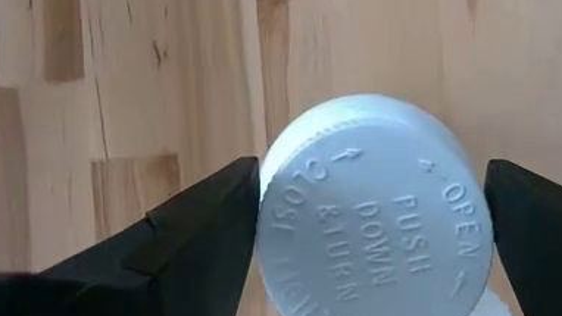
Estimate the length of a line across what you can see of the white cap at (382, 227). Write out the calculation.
Actual span: about 4.7 cm
Edges: (258, 227), (492, 227)
Span in pixels = 492 - 258 = 234 px
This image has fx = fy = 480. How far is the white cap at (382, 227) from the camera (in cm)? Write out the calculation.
Depth = focal length * actual span / span in pixels = 480 * 4.7 / 234 = 9.6 cm
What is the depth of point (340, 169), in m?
0.094
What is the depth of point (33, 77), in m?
0.237
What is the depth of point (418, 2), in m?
0.238
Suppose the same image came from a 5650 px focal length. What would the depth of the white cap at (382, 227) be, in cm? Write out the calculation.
Depth = focal length * actual span / span in pixels = 5650 * 4.7 / 234 = 113.5 cm
